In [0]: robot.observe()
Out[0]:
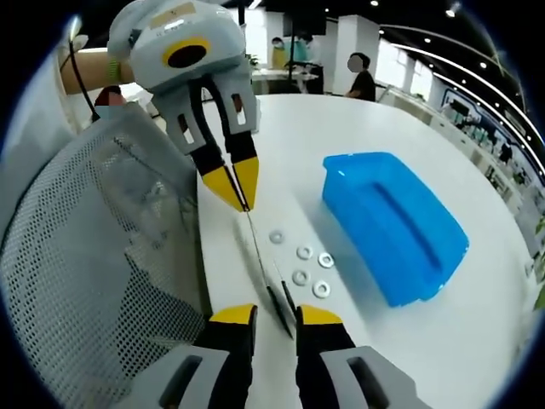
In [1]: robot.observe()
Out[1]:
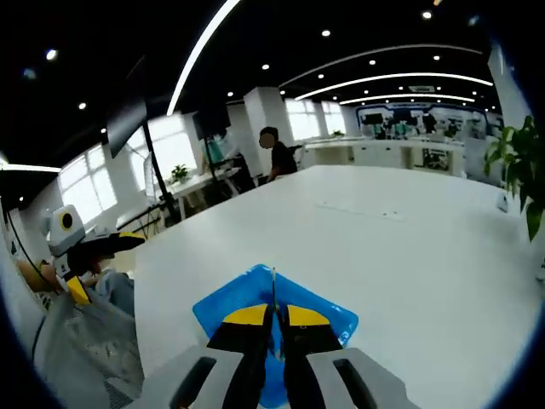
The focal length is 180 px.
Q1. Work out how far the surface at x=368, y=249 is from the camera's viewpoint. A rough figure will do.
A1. The camera sees the surface at x=368, y=249 at a depth of 31 cm.

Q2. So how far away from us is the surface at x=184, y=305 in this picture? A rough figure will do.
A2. The surface at x=184, y=305 sits 27 cm from the camera.

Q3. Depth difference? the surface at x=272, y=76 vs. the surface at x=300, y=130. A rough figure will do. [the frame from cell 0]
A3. The front-to-back separation from the surface at x=300, y=130 back to the surface at x=272, y=76 is 112 cm.

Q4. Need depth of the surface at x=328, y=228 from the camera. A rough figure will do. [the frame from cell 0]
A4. In camera coordinates, the surface at x=328, y=228 has a depth of 19 cm.

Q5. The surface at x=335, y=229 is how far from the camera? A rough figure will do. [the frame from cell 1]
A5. The camera sees the surface at x=335, y=229 at a depth of 40 cm.

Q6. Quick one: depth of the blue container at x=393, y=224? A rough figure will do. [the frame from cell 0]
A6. In camera coordinates, the blue container at x=393, y=224 has a depth of 19 cm.

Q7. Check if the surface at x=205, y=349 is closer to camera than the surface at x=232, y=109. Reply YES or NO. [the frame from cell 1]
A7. YES

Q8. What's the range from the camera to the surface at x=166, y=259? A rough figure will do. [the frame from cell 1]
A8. The surface at x=166, y=259 lies at roughly 44 cm from the camera.

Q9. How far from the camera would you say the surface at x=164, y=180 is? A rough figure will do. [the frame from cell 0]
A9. The surface at x=164, y=180 has a depth from the camera of 20 cm.

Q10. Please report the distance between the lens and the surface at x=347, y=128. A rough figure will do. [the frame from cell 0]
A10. By my estimate, the surface at x=347, y=128 is 38 cm from the camera.

